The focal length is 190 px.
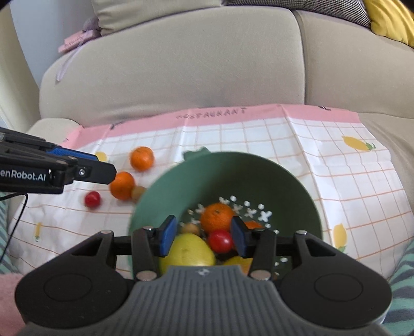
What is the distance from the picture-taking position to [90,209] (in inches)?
12.12

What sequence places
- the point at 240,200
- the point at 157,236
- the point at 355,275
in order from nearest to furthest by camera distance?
the point at 355,275, the point at 157,236, the point at 240,200

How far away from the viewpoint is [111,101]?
0.52 meters

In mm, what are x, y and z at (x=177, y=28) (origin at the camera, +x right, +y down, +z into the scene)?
(-72, -390, 411)

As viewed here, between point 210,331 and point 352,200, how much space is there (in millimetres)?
317

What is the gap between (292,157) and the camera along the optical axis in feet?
1.03

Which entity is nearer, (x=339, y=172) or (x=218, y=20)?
(x=339, y=172)

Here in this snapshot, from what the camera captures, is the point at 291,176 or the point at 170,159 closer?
the point at 291,176

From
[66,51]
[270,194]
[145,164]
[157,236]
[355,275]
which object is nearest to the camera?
[355,275]

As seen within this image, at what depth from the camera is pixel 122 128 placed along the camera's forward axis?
479mm

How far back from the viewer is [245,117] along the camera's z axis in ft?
1.38

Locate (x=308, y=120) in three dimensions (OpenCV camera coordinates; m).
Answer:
(0.237, -0.122, 0.385)

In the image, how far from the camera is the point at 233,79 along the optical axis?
45.9 cm

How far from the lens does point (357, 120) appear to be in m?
0.37

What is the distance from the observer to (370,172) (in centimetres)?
26.5

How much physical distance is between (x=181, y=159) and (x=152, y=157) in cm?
5.2

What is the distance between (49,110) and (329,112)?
0.94 metres

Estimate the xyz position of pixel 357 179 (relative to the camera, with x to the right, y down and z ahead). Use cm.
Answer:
(26.9, 0.9, 26.5)

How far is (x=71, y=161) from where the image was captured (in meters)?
0.11

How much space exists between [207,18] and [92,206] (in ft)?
1.73

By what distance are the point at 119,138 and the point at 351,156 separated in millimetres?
518

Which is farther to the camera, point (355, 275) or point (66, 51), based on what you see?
point (66, 51)

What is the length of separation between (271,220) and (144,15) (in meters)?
0.61
